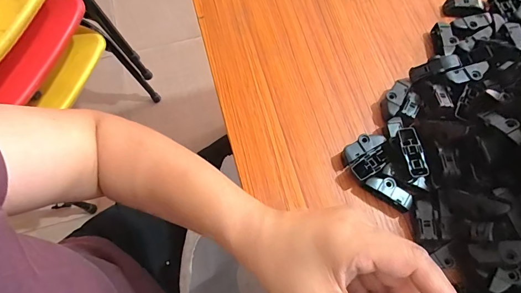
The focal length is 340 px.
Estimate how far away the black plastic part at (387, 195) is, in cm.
31.4
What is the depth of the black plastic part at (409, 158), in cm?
31.6
